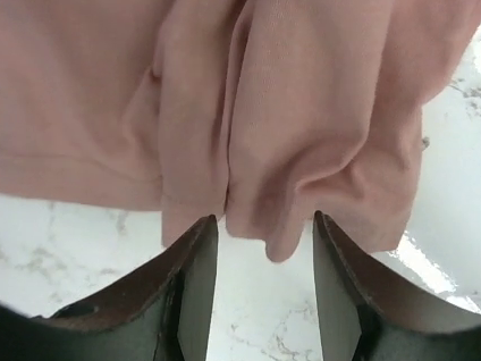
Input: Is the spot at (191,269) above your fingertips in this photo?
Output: No.
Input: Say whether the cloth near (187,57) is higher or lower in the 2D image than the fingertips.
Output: The cloth near (187,57) is higher in the 2D image.
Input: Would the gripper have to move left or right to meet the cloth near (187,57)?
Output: Left, that's it.
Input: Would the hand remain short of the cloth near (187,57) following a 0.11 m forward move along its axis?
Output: no
